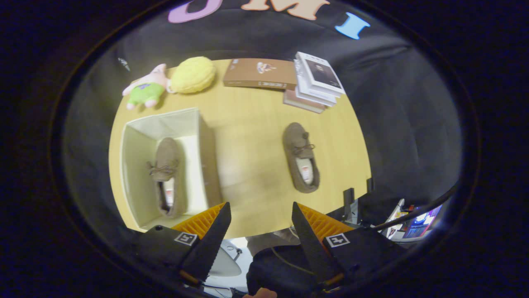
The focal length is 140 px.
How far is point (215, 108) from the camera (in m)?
0.398
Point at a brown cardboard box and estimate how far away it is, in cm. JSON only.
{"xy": [250, 71], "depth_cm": 39.5}
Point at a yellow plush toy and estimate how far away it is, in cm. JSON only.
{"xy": [193, 75], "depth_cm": 30.6}
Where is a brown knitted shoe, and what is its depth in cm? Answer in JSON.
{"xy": [298, 147], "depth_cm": 35.4}
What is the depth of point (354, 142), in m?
0.504
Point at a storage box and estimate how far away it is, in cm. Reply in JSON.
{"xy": [180, 124], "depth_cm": 26.6}
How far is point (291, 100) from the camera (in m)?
0.438
